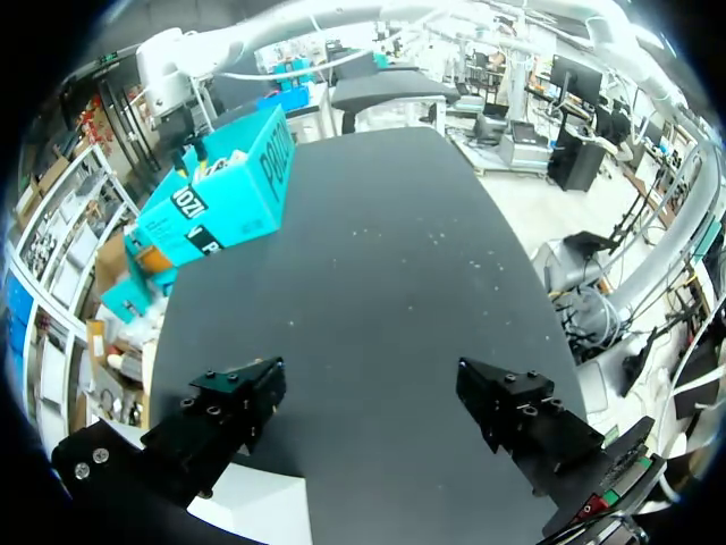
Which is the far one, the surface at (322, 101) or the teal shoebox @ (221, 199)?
The surface at (322, 101)

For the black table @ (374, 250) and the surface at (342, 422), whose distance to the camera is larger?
The black table @ (374, 250)

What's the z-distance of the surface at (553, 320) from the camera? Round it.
Approx. 10 inches

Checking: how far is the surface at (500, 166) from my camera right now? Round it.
Approx. 62 inches

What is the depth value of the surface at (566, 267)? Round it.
Approx. 30 inches

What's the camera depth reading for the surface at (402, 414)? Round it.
Approx. 9 inches

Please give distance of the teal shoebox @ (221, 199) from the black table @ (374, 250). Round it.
Approx. 11 inches

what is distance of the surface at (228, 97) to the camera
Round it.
Approx. 39 inches

